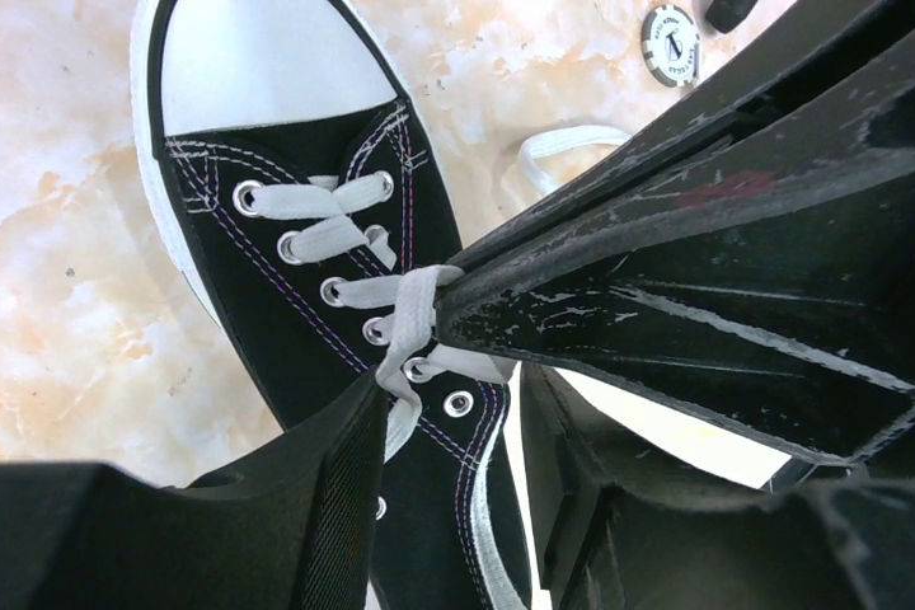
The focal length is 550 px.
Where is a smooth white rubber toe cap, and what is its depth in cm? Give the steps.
Position in the image: (270, 62)
Endpoints: (162, 69), (366, 47)
Size in pixels = sqrt((366 - 162)^2 + (69 - 47)^2) = 205 px
Real size: about 5.7 cm
Depth = focal length * real size / size in pixels = 550 * 5.7 / 205 = 15.3 cm
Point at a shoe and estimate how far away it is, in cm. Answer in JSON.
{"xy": [295, 189], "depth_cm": 14.6}
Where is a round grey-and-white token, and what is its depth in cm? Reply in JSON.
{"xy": [670, 31], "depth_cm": 27.3}
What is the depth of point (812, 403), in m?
0.102
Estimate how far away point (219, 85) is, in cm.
14.3
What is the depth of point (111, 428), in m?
0.166
